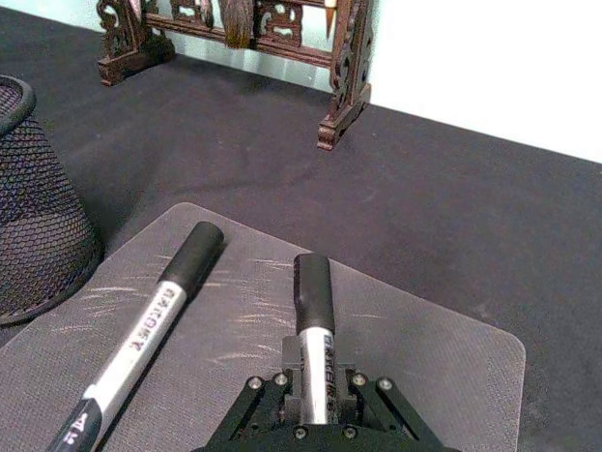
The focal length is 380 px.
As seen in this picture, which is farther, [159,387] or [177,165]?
[177,165]

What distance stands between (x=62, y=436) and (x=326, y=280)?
0.126 metres

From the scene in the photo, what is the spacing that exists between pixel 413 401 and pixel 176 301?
12.3 cm

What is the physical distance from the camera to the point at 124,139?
1.060 ft

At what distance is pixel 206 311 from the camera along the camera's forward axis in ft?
0.665

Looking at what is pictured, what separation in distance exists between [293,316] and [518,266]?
0.144 m

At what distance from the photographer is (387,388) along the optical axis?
0.421ft

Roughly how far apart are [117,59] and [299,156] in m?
0.238

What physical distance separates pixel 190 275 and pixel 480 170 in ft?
0.789

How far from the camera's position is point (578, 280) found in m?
0.227

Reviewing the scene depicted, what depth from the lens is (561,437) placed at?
164mm

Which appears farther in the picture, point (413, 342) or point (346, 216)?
point (346, 216)

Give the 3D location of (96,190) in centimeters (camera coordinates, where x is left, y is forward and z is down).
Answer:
(14.9, 27.4, -2.6)

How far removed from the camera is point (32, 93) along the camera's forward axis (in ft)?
0.562

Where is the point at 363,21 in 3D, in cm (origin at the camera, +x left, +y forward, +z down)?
(-4.8, 29.0, -15.6)

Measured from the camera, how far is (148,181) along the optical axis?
283 mm

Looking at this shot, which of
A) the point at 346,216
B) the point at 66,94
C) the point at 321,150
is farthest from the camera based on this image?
the point at 66,94

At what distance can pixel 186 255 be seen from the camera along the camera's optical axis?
0.681ft

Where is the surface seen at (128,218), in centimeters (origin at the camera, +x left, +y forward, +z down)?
(11.6, 25.4, -0.5)

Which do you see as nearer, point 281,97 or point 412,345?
point 412,345

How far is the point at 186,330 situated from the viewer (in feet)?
0.637

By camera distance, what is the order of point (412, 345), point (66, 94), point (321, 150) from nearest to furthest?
point (412, 345) → point (321, 150) → point (66, 94)

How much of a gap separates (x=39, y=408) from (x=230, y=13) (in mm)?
297
